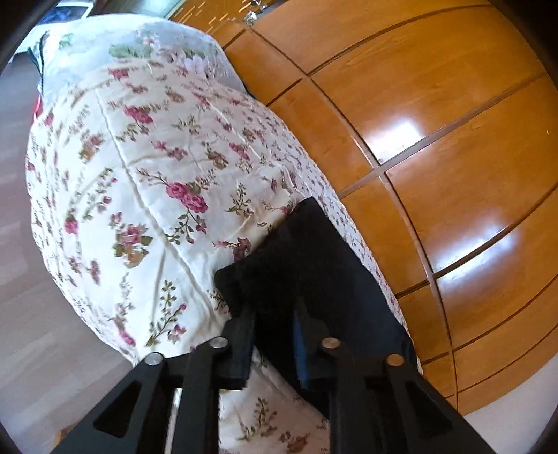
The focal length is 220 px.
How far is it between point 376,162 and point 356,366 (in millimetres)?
611

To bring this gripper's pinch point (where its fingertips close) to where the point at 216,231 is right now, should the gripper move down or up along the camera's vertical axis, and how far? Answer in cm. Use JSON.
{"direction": "up", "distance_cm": 4.2}

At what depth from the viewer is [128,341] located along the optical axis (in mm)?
89

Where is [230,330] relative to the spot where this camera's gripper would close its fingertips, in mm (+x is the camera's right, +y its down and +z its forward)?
(-20, 4, -41)

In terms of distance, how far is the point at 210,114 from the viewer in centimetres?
22.0

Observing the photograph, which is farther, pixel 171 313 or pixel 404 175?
pixel 404 175

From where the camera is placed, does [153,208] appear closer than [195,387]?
No

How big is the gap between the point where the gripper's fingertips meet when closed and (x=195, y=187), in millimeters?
95

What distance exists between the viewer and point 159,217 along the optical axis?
11.7cm

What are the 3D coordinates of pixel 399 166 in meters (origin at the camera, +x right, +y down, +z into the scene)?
(0.357, -0.218, 0.514)

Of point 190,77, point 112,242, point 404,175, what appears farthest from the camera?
point 404,175

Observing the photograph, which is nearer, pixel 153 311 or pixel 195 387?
pixel 195 387

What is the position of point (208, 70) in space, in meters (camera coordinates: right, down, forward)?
(-0.153, -0.397, 0.360)

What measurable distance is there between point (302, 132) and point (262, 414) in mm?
677

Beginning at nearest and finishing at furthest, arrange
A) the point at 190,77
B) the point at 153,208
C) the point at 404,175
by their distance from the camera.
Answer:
the point at 153,208 < the point at 190,77 < the point at 404,175

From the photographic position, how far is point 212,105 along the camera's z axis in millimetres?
239

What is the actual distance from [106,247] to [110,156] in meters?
0.065

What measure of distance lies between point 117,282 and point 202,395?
8.2cm

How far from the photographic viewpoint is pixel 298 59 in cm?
51.7

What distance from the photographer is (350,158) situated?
569 mm

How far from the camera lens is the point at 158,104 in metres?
0.153

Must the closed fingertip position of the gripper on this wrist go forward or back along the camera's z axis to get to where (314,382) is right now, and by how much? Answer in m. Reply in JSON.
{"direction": "back", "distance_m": 0.067}

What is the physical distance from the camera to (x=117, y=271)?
0.095m

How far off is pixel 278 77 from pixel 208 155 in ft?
2.041

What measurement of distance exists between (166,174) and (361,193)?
572 millimetres

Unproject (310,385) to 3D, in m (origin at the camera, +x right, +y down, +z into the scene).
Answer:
(0.013, 0.051, 0.064)

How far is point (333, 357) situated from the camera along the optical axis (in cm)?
6.9
